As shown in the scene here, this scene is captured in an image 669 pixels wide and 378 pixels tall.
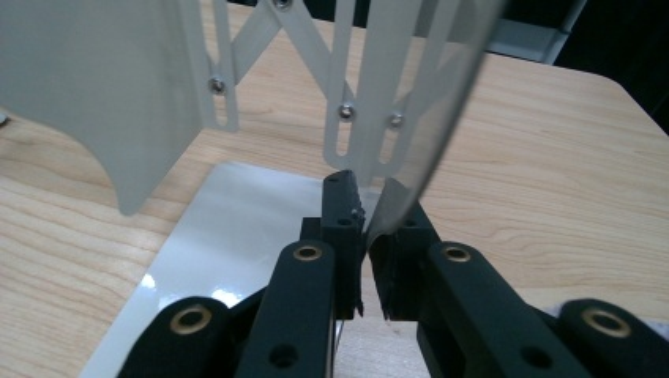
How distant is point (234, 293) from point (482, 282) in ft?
0.386

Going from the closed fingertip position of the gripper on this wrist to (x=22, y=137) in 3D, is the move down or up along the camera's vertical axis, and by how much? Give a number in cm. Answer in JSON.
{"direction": "up", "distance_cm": 3.8}

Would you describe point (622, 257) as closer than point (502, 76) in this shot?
Yes

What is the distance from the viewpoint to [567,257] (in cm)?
19.0

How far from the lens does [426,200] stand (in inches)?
8.27

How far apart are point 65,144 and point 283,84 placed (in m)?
0.164

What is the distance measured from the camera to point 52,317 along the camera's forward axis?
0.136 metres

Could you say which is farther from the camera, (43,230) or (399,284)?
(43,230)

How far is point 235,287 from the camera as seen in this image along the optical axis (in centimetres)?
15.4

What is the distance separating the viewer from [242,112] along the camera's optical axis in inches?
10.21

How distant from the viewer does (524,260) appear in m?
0.184

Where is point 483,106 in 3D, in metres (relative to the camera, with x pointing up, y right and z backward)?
(0.076, 0.138, -0.315)

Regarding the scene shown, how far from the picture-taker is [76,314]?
5.42 inches

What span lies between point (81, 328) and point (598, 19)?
6.567 feet

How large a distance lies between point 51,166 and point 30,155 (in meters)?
0.018

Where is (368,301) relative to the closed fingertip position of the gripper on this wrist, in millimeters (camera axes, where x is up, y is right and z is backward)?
(-45, 7, -43)

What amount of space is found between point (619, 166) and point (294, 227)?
0.855 feet

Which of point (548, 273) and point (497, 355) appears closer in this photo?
point (497, 355)

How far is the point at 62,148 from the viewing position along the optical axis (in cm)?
20.8

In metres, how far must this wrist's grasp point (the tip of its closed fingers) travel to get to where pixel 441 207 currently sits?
0.111

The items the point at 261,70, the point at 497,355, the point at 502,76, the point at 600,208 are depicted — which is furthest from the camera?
the point at 502,76

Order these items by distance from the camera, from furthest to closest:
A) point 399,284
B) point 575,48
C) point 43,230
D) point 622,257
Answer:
point 575,48, point 622,257, point 43,230, point 399,284

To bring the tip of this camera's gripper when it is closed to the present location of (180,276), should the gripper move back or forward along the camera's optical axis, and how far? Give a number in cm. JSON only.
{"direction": "forward", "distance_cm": 4.3}

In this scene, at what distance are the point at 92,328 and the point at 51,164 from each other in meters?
0.116

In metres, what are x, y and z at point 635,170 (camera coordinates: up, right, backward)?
(0.014, 0.233, -0.264)

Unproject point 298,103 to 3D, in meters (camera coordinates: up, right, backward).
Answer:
(0.070, -0.028, -0.280)

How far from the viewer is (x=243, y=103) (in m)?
0.270
